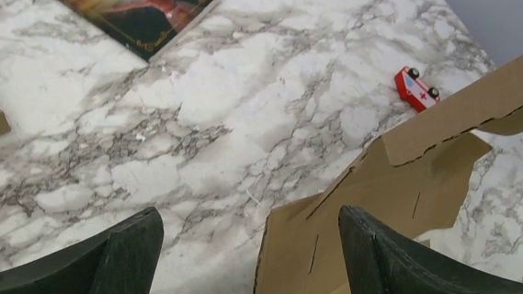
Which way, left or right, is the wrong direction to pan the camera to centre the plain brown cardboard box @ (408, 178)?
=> Left.
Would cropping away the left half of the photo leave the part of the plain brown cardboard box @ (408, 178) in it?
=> Yes.
